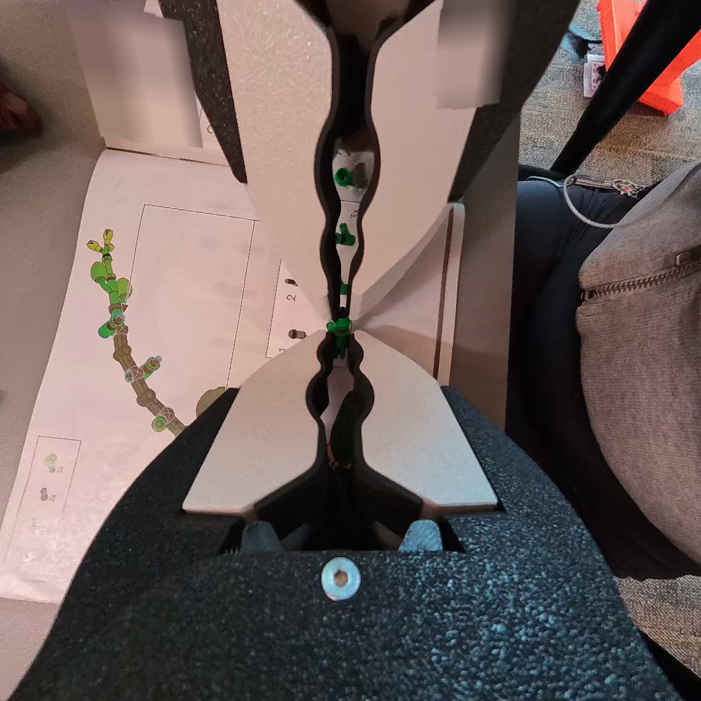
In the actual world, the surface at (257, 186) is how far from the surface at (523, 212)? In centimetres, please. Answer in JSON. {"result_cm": 28.5}
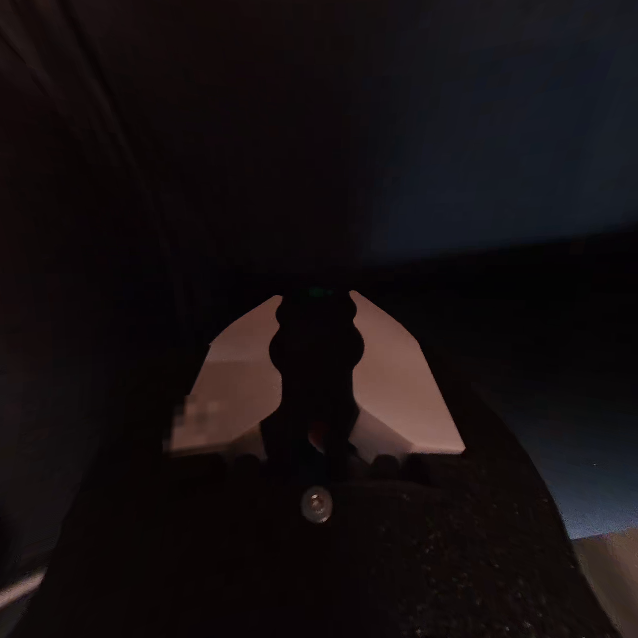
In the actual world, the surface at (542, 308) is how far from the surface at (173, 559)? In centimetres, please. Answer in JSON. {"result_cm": 16.9}
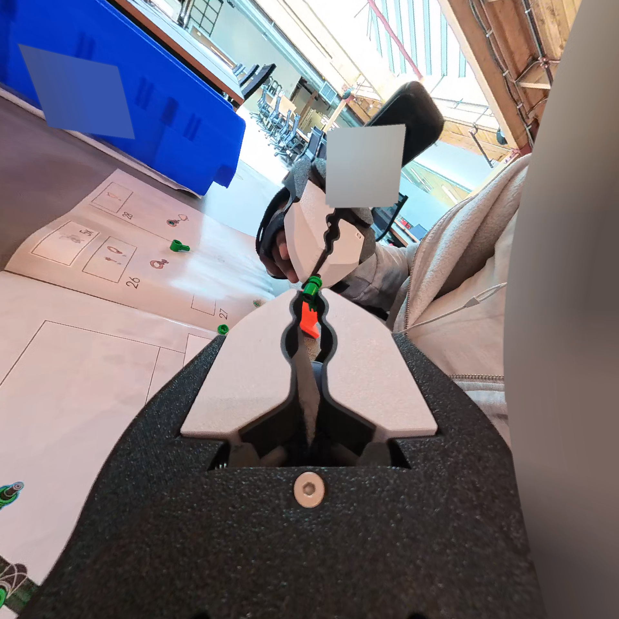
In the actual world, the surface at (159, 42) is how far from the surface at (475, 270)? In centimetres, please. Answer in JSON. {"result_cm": 177.8}
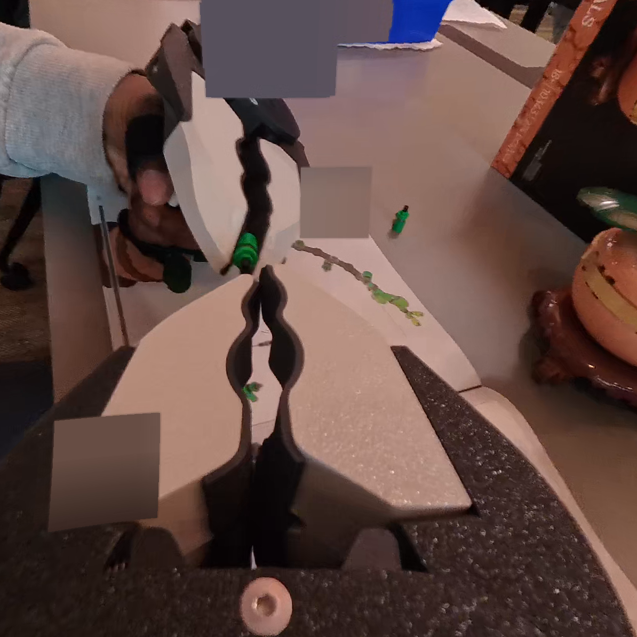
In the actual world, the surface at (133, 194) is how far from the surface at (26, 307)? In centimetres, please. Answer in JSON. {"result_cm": 100.2}
